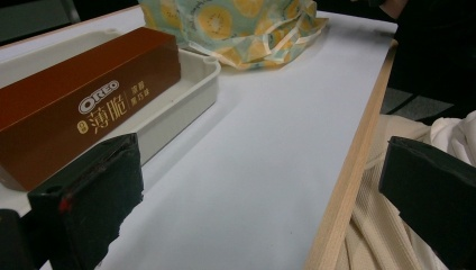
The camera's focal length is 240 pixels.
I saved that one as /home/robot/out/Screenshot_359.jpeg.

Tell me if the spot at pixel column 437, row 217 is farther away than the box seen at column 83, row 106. no
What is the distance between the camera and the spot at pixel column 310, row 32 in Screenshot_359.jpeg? Somewhere near 15.8 in.
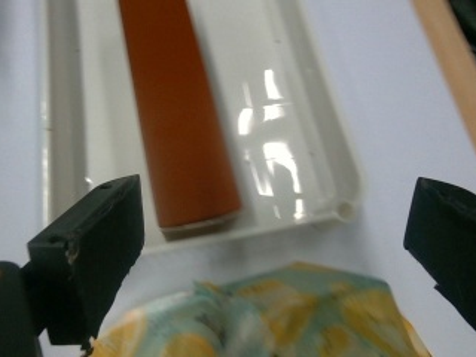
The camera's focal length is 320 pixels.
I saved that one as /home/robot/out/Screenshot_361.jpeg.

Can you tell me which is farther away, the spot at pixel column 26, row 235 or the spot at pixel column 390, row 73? The spot at pixel column 390, row 73 is further away.
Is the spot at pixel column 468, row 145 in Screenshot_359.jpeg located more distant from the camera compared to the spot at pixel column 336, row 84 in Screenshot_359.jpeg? no
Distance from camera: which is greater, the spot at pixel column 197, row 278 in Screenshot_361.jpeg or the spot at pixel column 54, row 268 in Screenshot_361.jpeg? The spot at pixel column 197, row 278 in Screenshot_361.jpeg is further.
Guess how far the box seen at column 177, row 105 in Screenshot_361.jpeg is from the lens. Maybe 7.8 in.
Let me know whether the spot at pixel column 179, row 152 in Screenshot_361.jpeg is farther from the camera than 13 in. no
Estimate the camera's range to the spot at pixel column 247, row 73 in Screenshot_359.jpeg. The spot at pixel column 247, row 73 in Screenshot_359.jpeg sits about 12.6 in away.
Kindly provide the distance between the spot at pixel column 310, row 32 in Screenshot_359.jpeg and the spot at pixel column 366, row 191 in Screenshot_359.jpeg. About 11.4 in, straight-line.
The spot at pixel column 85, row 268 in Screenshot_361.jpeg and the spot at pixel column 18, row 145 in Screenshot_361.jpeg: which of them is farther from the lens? The spot at pixel column 18, row 145 in Screenshot_361.jpeg, by depth.
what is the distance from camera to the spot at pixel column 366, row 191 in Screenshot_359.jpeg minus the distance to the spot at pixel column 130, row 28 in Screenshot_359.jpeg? About -9.1 in.
